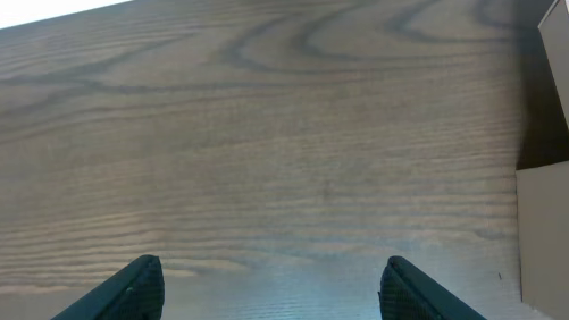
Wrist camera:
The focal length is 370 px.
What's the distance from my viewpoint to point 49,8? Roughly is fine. approximately 46 centimetres
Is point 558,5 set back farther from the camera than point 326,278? no
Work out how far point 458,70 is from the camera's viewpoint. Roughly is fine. approximately 41 centimetres
